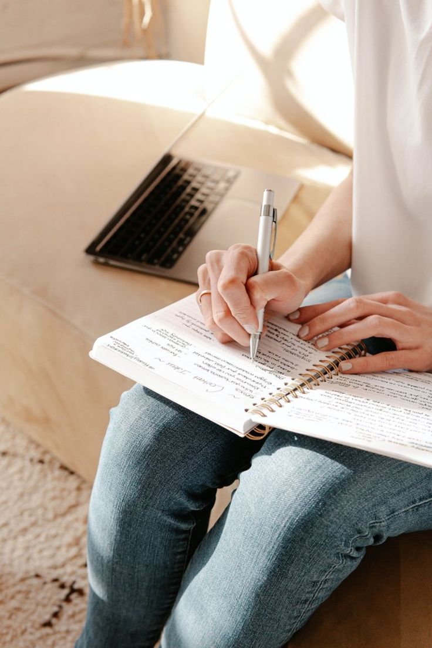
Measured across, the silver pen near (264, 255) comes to 1.0 centimetres.
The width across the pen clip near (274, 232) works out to 0.4 centimetres.
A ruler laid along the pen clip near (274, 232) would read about 3.8 centimetres.
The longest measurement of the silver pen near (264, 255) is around 12.5 centimetres.
